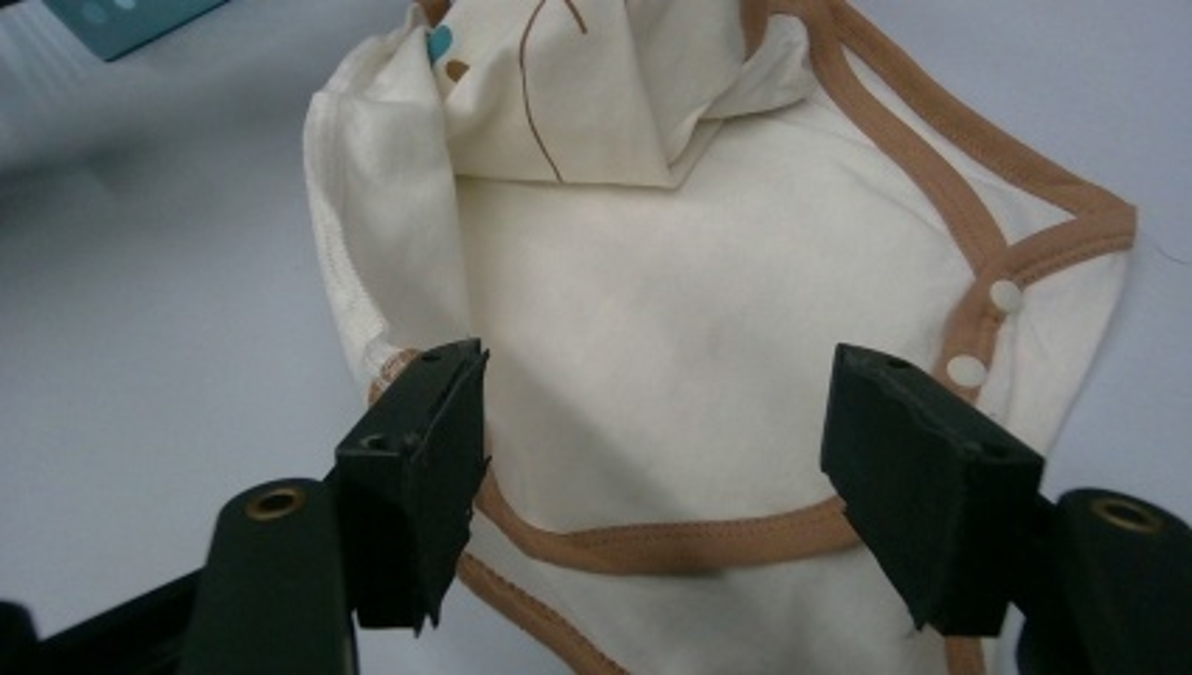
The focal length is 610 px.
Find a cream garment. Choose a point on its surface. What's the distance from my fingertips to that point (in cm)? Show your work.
Where the fingertips would meet: pixel (643, 373), depth ≈ 11.2 cm
Cream garment: pixel (841, 217), depth ≈ 19.1 cm
Ahead = object depth - fingertip depth = 19.1 - 11.2 = 7.9 cm
Right of the fingertips ≈ 6.9 cm
Down from the fingertips ≈ -4.4 cm
Straight-line distance = √(ahead² + right² + down²) = √(7.9² + 6.9² + (-4.4)²) = 11.4 cm
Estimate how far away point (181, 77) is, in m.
0.30
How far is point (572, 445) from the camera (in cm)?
16.3
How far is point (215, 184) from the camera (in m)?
0.25
